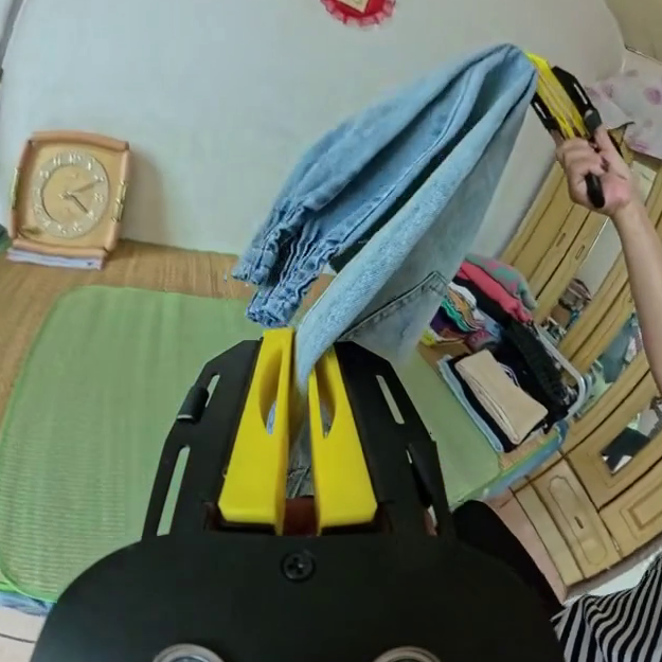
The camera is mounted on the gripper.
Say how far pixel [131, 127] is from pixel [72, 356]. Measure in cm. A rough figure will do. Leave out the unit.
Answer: 70
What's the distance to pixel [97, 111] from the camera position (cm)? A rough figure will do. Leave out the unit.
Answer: 56
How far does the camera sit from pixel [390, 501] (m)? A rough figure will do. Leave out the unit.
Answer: 0.06
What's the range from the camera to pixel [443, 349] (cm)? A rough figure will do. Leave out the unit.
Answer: 124
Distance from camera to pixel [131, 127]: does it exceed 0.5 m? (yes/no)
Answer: Yes.
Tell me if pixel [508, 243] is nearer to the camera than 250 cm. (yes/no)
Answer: Yes.
